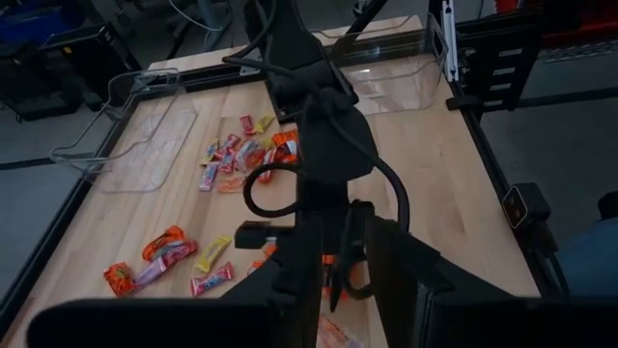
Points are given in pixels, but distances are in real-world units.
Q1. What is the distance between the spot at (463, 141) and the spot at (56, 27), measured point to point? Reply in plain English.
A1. 3.23 metres

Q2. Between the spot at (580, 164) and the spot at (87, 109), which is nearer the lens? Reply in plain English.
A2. I'd say the spot at (580, 164).

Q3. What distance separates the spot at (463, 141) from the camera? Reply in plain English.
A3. 0.51 metres, roughly.

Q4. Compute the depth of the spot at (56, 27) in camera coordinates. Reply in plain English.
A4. 2.48 metres or so.

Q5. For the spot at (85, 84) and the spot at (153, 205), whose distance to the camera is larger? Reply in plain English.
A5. The spot at (85, 84) lies farther out.

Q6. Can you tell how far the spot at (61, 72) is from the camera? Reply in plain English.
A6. Its depth is about 2.28 metres.

